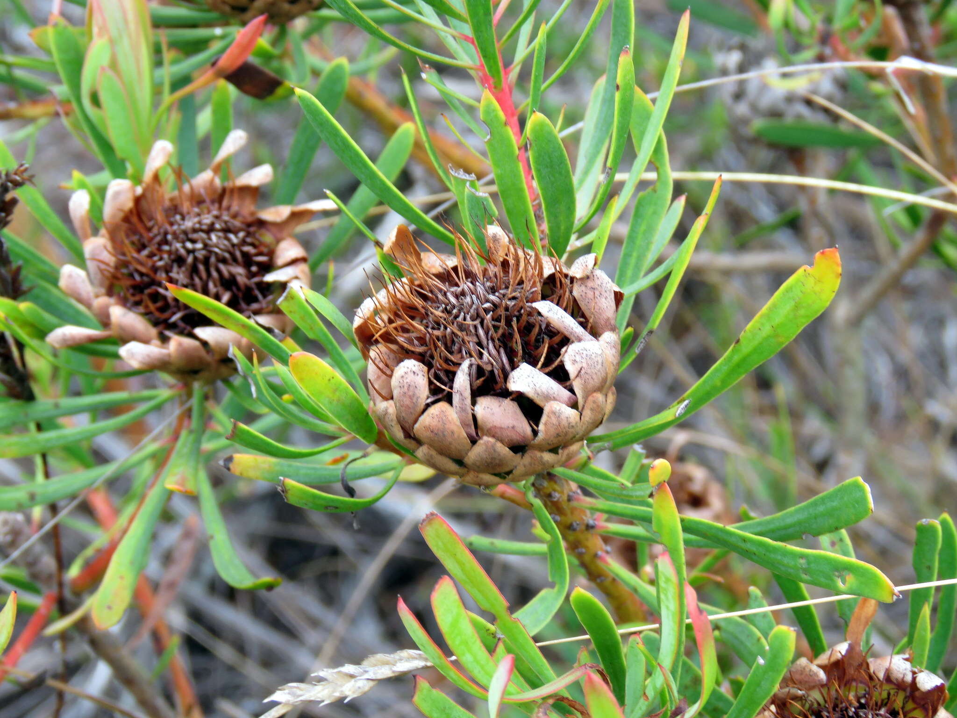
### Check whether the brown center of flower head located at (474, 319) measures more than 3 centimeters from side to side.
yes

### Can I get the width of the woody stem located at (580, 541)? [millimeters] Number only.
7

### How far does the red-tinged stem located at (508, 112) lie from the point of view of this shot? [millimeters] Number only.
253

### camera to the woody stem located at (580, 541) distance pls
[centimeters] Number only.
25

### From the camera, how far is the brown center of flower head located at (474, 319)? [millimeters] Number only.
232

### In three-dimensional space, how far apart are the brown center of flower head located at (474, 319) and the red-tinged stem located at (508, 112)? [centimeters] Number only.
5

